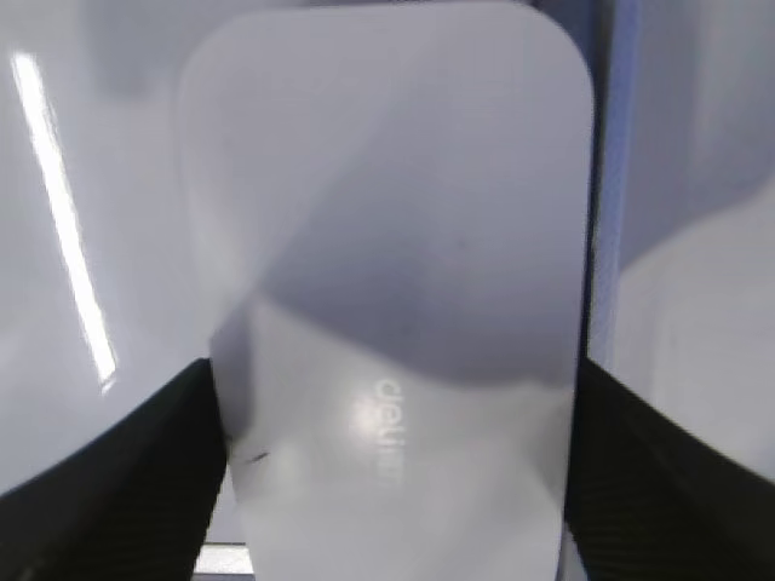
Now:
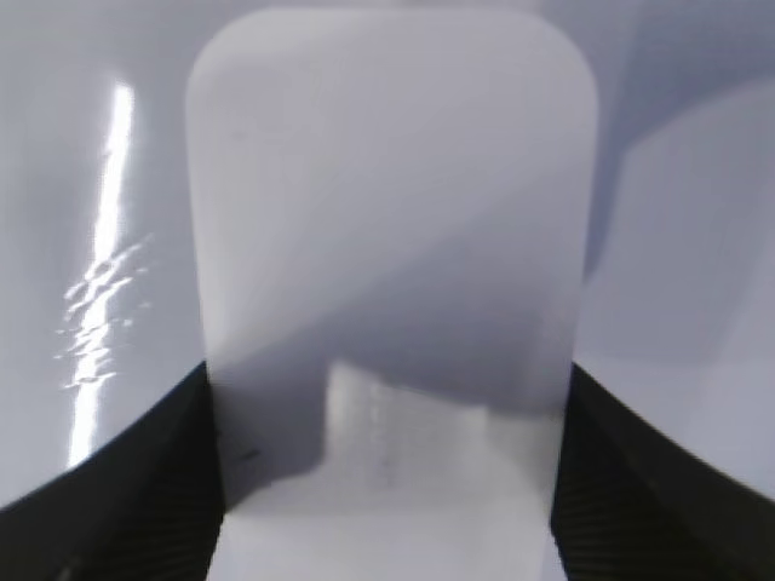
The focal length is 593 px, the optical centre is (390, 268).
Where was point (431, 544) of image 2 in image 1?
out of view
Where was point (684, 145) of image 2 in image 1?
out of view
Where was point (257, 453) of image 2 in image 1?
moved
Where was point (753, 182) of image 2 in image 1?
out of view
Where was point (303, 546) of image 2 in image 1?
out of view
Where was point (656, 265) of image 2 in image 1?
out of view
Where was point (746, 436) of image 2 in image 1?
out of view
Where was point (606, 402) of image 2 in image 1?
on the gripper
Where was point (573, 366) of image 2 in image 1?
on the gripper
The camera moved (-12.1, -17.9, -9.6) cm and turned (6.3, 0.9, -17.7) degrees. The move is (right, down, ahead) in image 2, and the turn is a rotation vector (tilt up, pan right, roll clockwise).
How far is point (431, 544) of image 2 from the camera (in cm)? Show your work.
Match in image 1: out of view, so can't triangulate
Estimated depth ≈ 11.7 cm
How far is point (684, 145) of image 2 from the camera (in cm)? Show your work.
Match in image 1: out of view, so can't triangulate
Estimated depth ≈ 17.2 cm
